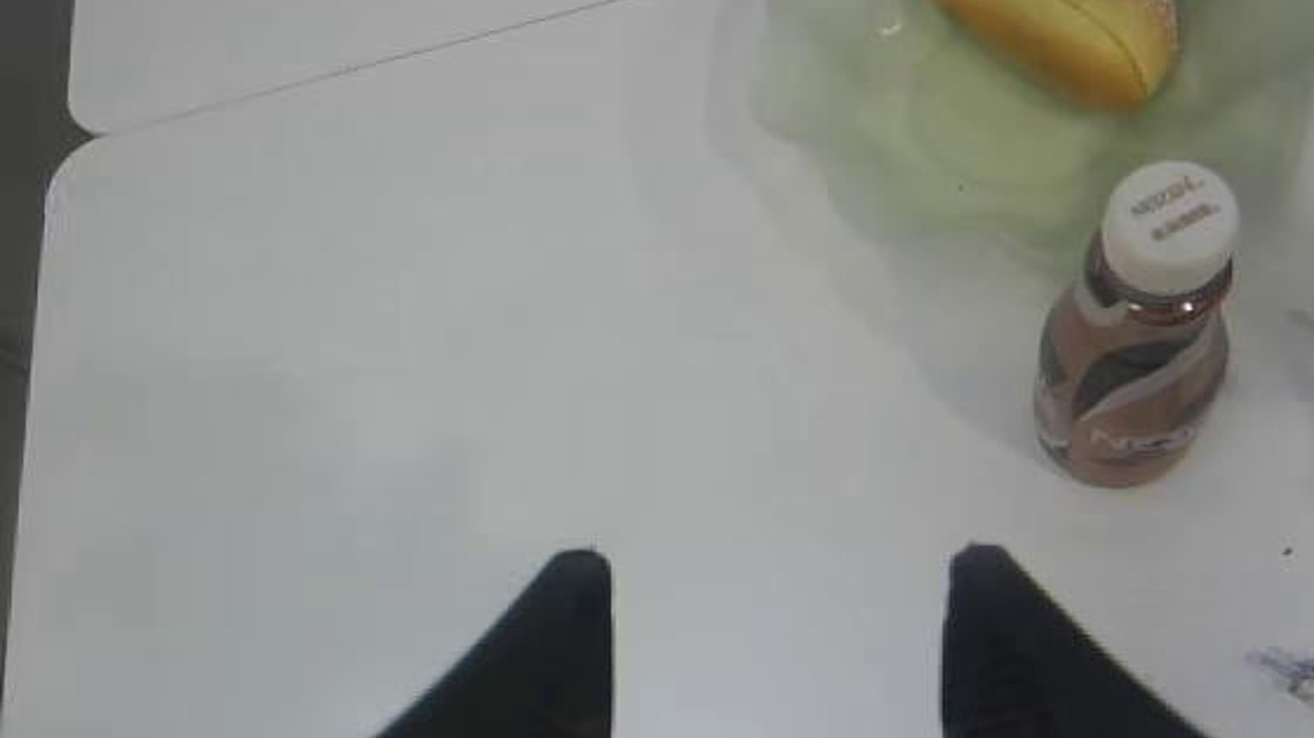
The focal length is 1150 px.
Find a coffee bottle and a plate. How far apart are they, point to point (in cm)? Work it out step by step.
Coffee bottle: at (1136, 334), depth ≈ 32.1 cm
Plate: at (927, 135), depth ≈ 50.1 cm
Gap across the image ≈ 9.1 cm
Depth gap = 50.1 - 32.1 = 18.0 cm
Total distance = sqrt(gap across the image^2 + depth gap^2) = sqrt(9.1^2 + 18.0^2) = 20.2 cm
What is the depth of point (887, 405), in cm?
45.7
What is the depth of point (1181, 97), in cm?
47.5
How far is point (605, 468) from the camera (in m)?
0.467
